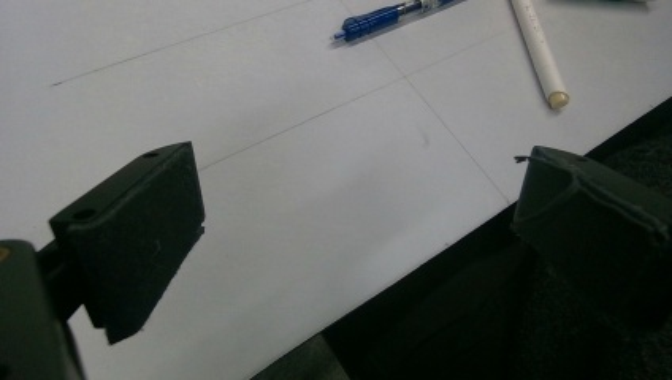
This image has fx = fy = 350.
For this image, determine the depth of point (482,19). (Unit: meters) About 0.267 meters
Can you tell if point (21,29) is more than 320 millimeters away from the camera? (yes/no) No
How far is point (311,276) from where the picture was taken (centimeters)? About 17.4 centimeters
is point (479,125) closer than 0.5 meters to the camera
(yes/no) Yes
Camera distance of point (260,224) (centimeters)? About 18.2 centimeters
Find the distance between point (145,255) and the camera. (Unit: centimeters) About 7.0 centimeters
